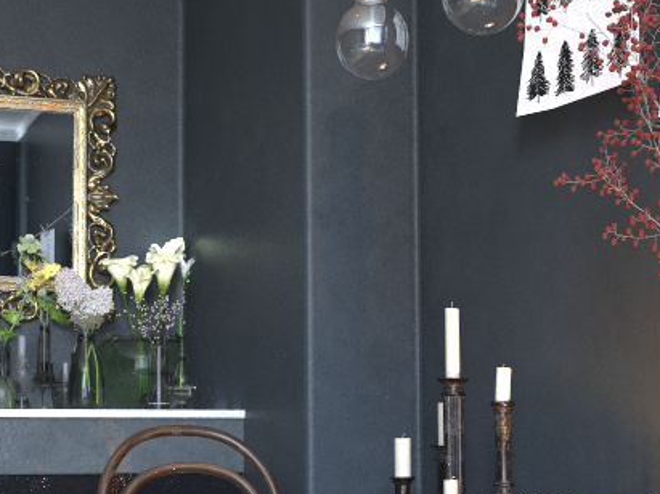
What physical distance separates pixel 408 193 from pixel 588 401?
943 millimetres

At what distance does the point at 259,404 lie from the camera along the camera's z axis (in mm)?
3761

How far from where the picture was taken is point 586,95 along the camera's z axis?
2713 millimetres

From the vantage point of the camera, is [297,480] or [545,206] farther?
[297,480]

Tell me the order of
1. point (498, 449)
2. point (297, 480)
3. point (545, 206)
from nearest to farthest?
1. point (498, 449)
2. point (545, 206)
3. point (297, 480)

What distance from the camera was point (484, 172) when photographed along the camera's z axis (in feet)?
10.8

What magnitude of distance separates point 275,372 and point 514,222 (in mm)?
834

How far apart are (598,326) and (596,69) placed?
50 centimetres

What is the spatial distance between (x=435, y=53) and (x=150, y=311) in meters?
1.39

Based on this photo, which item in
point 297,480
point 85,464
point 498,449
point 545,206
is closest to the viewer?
point 498,449

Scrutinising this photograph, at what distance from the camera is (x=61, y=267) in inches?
171

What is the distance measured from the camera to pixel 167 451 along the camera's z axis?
12.4ft

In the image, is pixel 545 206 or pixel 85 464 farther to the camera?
pixel 85 464

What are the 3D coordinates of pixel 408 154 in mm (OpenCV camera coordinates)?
(195, -229, 3615)

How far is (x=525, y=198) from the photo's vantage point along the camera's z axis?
3.10 meters

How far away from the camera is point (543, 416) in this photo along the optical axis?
2982 millimetres

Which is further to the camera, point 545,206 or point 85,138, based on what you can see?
point 85,138

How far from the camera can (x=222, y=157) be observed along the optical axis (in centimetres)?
416

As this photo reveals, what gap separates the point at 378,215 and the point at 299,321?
13.0 inches

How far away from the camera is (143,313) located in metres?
4.44

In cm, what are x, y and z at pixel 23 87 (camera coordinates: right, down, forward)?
(-95, -49, 439)

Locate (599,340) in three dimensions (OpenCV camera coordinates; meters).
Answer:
(0.52, 0.18, 2.80)

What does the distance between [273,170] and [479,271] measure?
71cm
